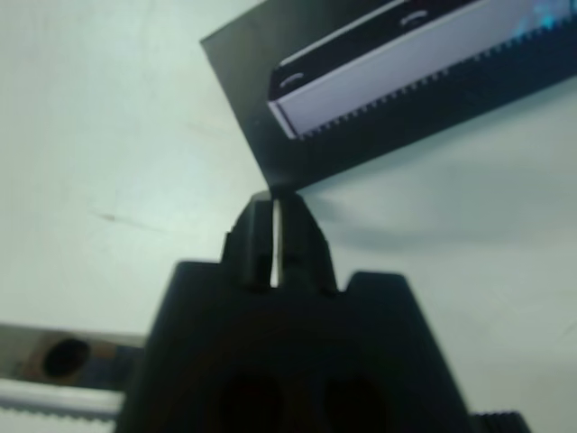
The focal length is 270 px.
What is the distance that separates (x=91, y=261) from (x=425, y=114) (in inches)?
6.52

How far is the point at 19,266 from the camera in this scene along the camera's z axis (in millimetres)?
142

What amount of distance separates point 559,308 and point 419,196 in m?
0.10

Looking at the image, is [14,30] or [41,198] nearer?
[14,30]

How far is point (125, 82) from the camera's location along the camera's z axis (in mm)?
105

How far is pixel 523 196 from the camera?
0.357 feet

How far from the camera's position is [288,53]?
0.307 feet

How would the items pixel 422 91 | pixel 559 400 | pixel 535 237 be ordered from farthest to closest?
1. pixel 559 400
2. pixel 535 237
3. pixel 422 91

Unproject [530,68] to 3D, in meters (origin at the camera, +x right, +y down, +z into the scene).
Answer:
(0.086, -0.050, 0.085)

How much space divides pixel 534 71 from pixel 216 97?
11.1 cm

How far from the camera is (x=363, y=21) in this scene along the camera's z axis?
3.40 inches

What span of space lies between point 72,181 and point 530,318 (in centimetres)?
23.1

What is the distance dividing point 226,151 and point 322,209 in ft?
0.16

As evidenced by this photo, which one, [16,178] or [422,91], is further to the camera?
[16,178]

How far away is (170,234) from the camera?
0.426ft

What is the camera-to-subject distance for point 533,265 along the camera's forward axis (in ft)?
0.39

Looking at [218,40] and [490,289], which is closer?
[218,40]

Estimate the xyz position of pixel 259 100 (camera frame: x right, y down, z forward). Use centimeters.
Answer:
(-0.5, -4.4, 10.1)

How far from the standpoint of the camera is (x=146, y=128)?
11.1 centimetres

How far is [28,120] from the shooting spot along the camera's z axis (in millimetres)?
113

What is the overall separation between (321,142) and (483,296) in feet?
0.36

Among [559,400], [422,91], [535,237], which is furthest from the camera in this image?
[559,400]

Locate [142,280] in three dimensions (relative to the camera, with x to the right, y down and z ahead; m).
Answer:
(-0.068, 0.033, 0.141)
